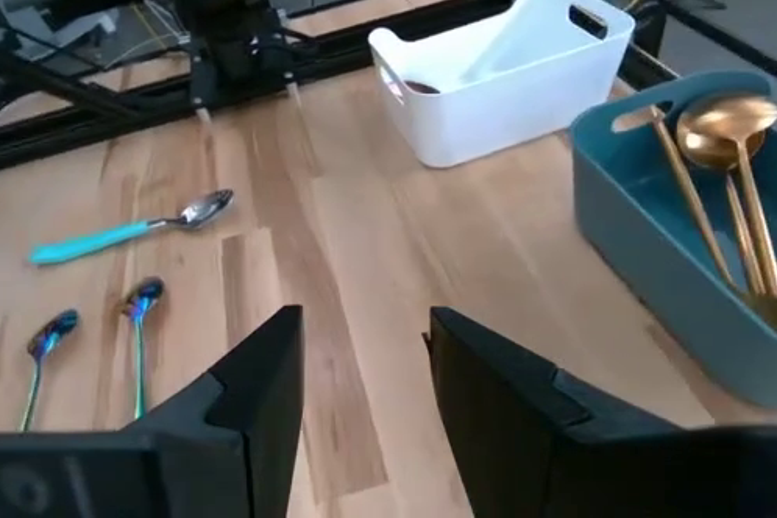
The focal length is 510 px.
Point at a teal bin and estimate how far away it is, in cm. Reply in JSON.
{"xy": [632, 212], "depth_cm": 28.8}
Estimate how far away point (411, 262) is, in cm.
38.8
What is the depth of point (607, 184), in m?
0.30
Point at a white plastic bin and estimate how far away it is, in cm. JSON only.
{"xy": [559, 64], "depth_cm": 40.0}
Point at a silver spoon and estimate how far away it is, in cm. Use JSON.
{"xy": [202, 211], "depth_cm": 45.9}
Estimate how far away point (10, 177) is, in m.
0.59
